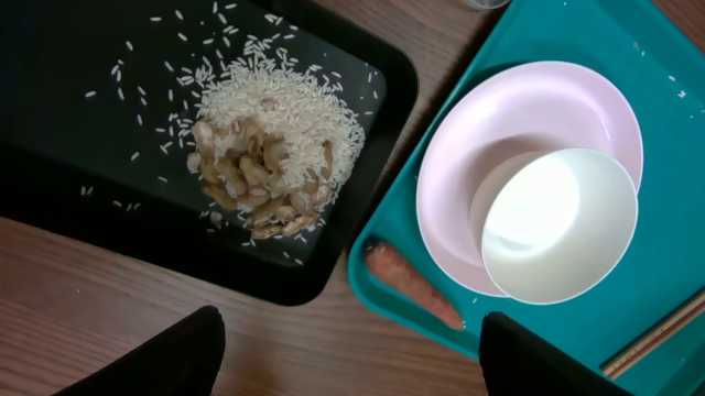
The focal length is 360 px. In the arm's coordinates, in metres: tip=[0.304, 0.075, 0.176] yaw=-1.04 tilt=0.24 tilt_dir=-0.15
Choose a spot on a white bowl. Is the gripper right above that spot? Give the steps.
White bowl: pixel (562, 216)
Spot straight below the gripper: (315, 184)
Gap right in the picture: about 0.203 m
Gap up in the picture: about -0.032 m
Picture right, in the arm's axes = (cos(yaw), sin(yaw)) = (cos(-1.04), sin(-1.04)) = (0.506, -0.862)
Picture up, in the arm's axes = (-sin(yaw), cos(yaw)) = (0.862, 0.506)
Move = gap right * picture right + gap up * picture up = 0.203 * (0.506, -0.862) + (-0.032) * (0.862, 0.506) = (0.075, -0.191) m
Goal = tip + move = (0.304, 0.075) + (0.075, -0.191) = (0.379, -0.116) m
Distance to move = sqrt(0.075^2 + (-0.191)^2) = 0.205 m
Lined up (within 0.02 m)? 0.205 >= 0.02, so no
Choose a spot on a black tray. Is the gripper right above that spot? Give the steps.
Black tray: pixel (72, 136)
Spot straight below the gripper: (315, 184)
Gap right in the picture: about -0.159 m
Gap up in the picture: about 0.034 m
Picture right, in the arm's axes = (cos(yaw), sin(yaw)) = (cos(-1.04), sin(-1.04)) = (0.506, -0.862)
Picture up, in the arm's axes = (-sin(yaw), cos(yaw)) = (0.862, 0.506)
Move = gap right * picture right + gap up * picture up = -0.159 * (0.506, -0.862) + 0.034 * (0.862, 0.506) = (-0.051, 0.154) m
Goal = tip + move = (0.304, 0.075) + (-0.051, 0.154) = (0.253, 0.229) m
Distance to move = sqrt((-0.051)^2 + 0.154^2) = 0.162 m
Lined up (within 0.02 m)? 0.162 >= 0.02, so no
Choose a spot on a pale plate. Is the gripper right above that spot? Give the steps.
Pale plate: pixel (546, 108)
Spot straight below the gripper: (315, 184)
Gap right in the picture: about 0.175 m
Gap up in the picture: about 0.054 m
Picture right, in the arm's axes = (cos(yaw), sin(yaw)) = (cos(-1.04), sin(-1.04)) = (0.506, -0.862)
Picture up, in the arm's axes = (-sin(yaw), cos(yaw)) = (0.862, 0.506)
Move = gap right * picture right + gap up * picture up = 0.175 * (0.506, -0.862) + 0.054 * (0.862, 0.506) = (0.135, -0.124) m
Goal = tip + move = (0.304, 0.075) + (0.135, -0.124) = (0.439, -0.049) m
Distance to move = sqrt(0.135^2 + (-0.124)^2) = 0.183 m
Lined up (within 0.02 m)? 0.183 >= 0.02, so no
